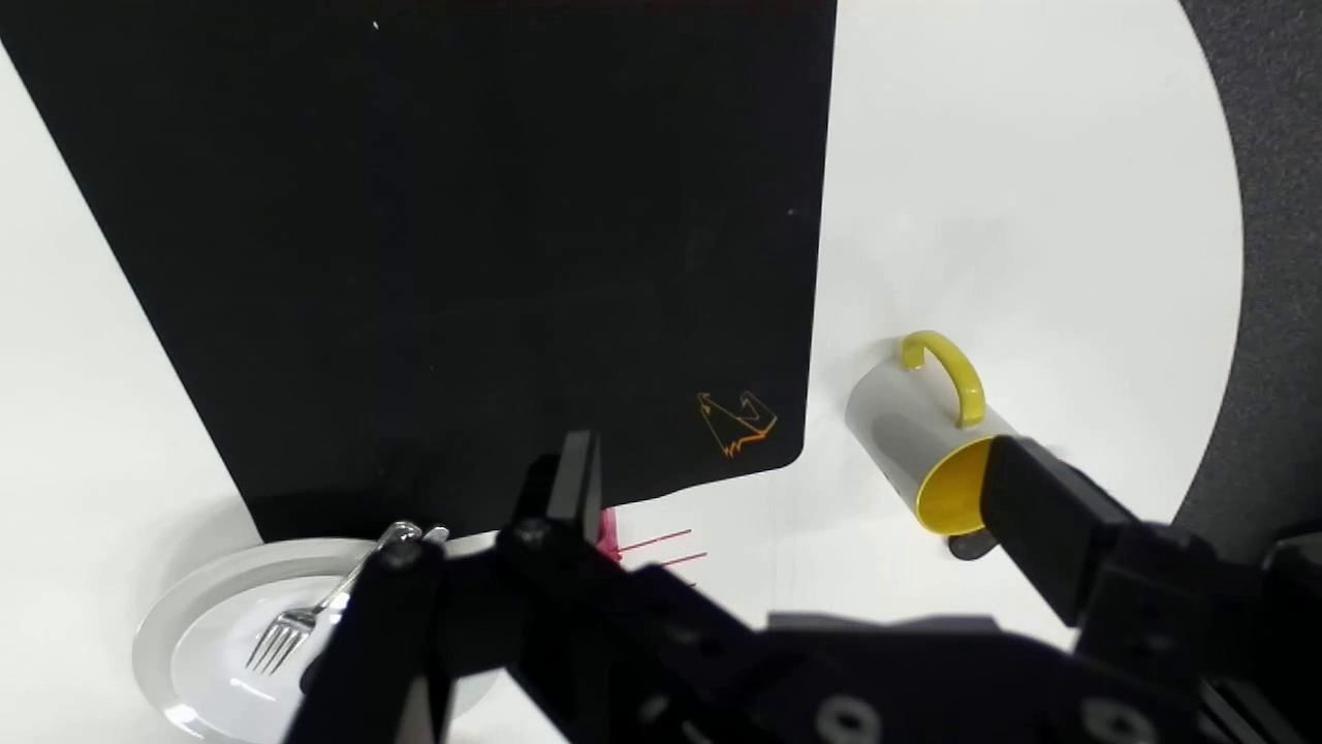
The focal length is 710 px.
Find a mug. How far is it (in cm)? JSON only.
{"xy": [924, 442], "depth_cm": 43.4}
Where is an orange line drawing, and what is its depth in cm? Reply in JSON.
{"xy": [746, 427], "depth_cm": 49.8}
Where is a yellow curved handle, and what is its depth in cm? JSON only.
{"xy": [920, 342], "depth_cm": 45.5}
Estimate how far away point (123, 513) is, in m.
0.43
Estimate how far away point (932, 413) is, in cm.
44.2
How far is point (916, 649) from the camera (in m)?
0.08
